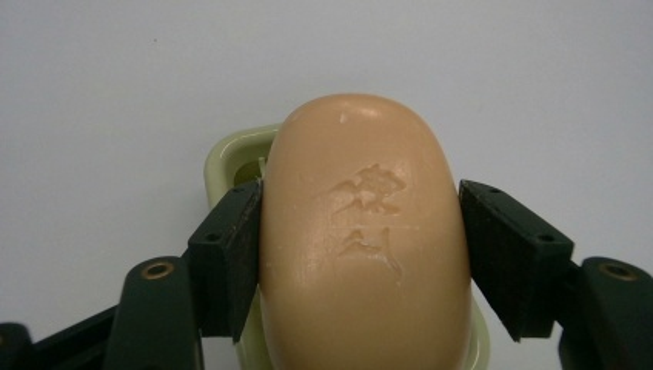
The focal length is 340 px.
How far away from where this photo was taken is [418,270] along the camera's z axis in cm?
7.5

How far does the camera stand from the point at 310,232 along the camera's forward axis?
7.8 cm

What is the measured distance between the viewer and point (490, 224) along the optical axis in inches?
3.13

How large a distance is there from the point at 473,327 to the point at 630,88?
0.232 meters

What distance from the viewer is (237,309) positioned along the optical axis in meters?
0.073

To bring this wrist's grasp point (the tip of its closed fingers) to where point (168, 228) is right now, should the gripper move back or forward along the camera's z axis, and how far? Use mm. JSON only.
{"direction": "forward", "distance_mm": 45}

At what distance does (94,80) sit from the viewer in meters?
0.196

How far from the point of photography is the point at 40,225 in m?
0.153

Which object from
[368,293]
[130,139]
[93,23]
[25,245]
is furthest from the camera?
[93,23]

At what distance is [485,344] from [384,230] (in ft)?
0.243

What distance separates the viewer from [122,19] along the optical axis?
0.732 ft

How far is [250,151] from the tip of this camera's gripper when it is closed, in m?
0.061

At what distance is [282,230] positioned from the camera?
0.264ft

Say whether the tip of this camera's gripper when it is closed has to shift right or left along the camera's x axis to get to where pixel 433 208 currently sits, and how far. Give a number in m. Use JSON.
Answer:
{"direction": "right", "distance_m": 0.017}

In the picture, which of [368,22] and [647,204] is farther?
[368,22]

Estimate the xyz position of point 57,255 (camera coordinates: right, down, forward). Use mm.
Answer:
(-120, 31, 148)

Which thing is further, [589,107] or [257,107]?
[589,107]

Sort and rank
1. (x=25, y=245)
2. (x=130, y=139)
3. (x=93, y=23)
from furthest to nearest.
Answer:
(x=93, y=23)
(x=130, y=139)
(x=25, y=245)

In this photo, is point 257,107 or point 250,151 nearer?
point 250,151

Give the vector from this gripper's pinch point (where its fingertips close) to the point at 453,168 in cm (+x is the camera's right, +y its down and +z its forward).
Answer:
(6.2, -1.7, 7.5)

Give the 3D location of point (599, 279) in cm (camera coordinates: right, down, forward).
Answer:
(5.0, 1.7, 6.1)

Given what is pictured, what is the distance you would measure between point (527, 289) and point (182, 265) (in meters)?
0.070

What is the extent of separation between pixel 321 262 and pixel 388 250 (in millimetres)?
16

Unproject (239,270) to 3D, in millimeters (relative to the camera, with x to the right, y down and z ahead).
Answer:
(-19, 19, 74)

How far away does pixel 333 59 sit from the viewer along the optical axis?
222 mm

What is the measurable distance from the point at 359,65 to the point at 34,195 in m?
0.193

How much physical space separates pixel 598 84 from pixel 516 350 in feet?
0.659
